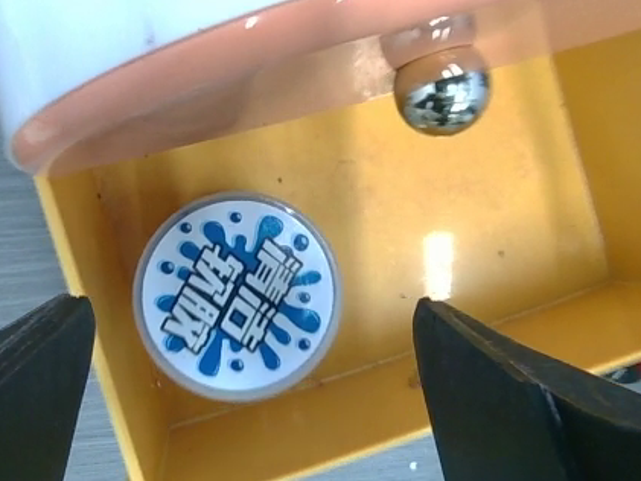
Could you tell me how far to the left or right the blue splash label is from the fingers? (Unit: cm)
Left: 0.5 cm
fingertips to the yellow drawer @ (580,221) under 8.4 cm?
No
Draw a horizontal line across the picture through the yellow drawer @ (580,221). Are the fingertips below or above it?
Below
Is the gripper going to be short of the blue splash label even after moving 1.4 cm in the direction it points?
Yes
